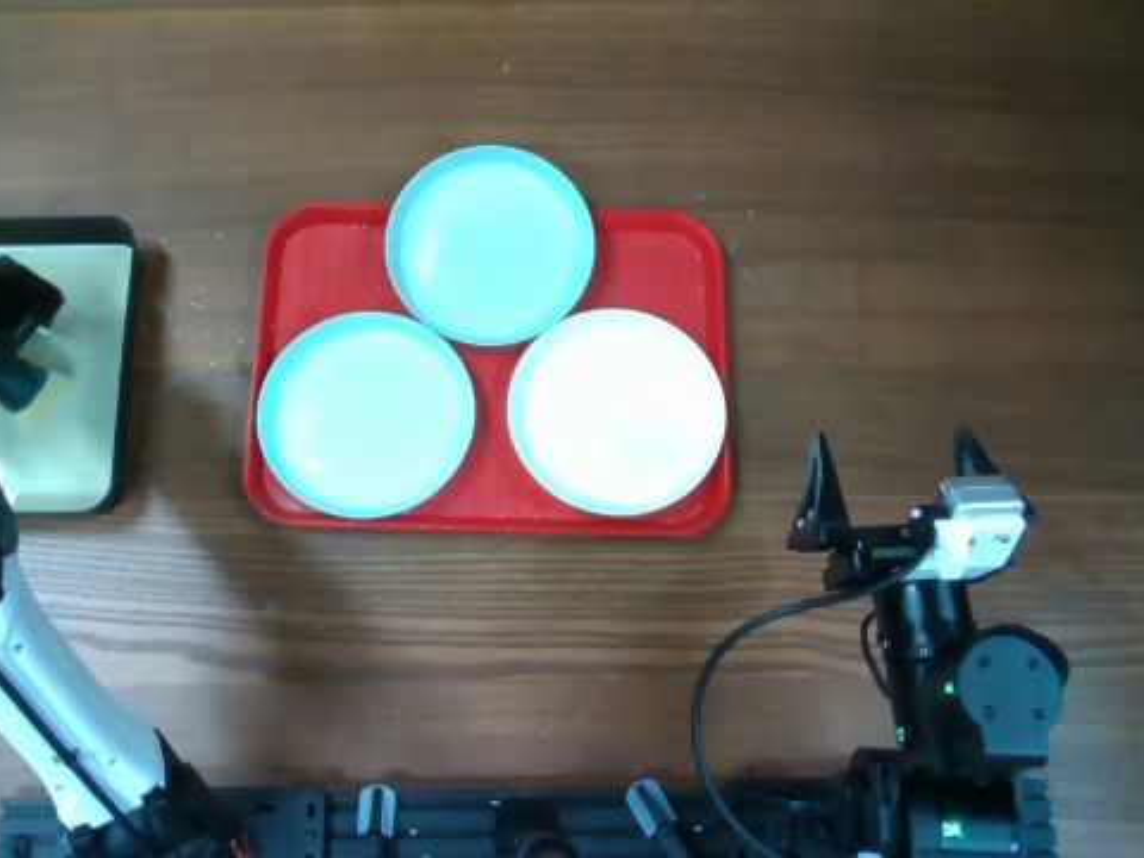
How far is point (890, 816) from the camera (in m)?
0.641
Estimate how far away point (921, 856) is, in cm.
62.3
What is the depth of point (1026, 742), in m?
0.576
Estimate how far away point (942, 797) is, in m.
0.639
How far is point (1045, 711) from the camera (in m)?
0.582
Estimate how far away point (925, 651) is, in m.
0.666
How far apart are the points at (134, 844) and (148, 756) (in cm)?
5.6
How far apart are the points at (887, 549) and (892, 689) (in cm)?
8.9
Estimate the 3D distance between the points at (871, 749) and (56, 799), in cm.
51.4
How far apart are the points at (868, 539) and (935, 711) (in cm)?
11.0
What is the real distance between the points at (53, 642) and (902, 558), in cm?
51.3
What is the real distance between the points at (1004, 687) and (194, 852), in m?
0.517
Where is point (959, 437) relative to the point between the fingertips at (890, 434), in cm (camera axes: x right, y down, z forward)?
4.8, 0.2, 0.1
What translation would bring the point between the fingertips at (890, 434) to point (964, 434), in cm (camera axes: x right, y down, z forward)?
4.8, 0.0, -0.7
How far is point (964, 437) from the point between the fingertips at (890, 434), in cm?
4.8
